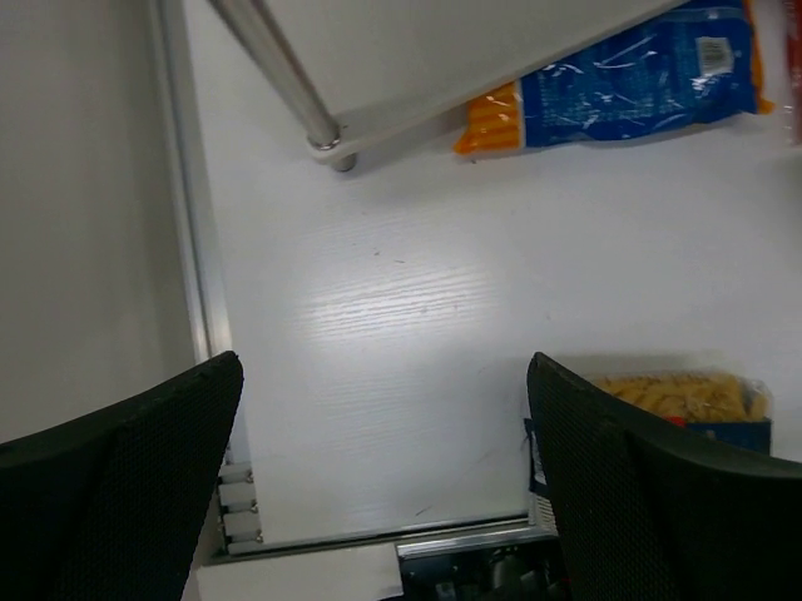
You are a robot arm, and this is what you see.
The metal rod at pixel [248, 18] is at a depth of 24.3 centimetres.
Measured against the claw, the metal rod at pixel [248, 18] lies left.
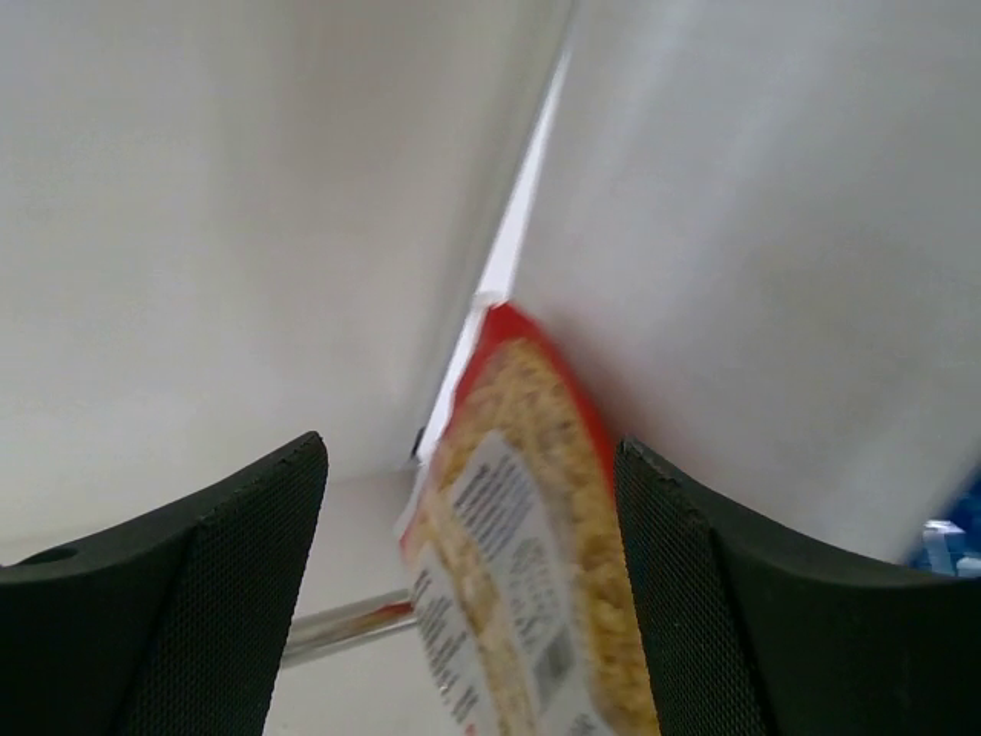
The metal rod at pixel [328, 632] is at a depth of 34.9 centimetres.
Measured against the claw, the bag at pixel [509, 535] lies right.
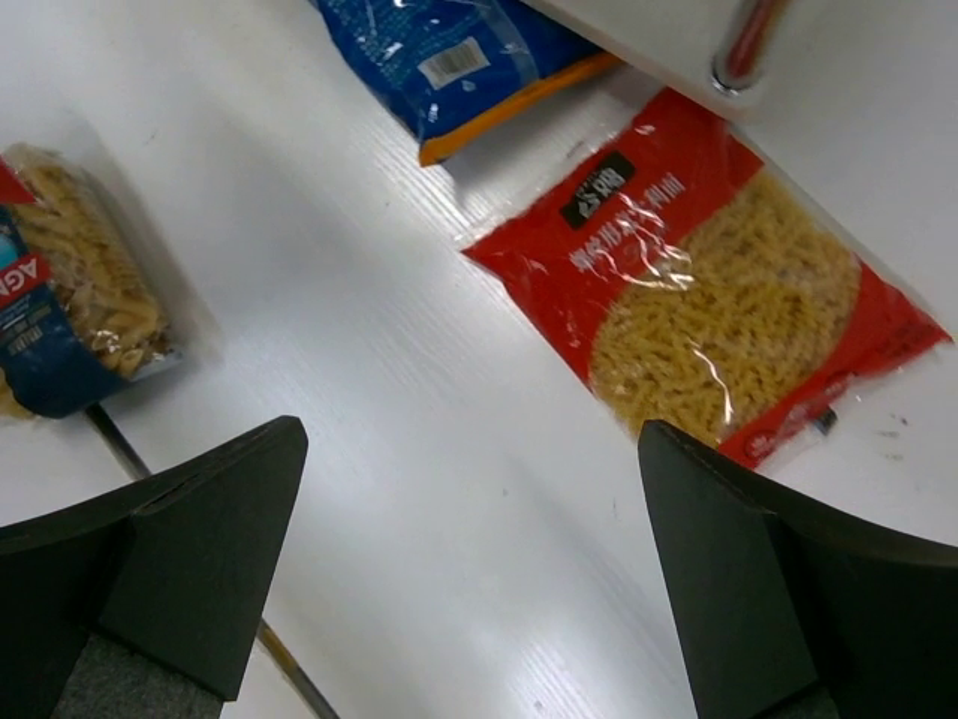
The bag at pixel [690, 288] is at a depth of 33.1 centimetres.
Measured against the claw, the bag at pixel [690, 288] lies right.
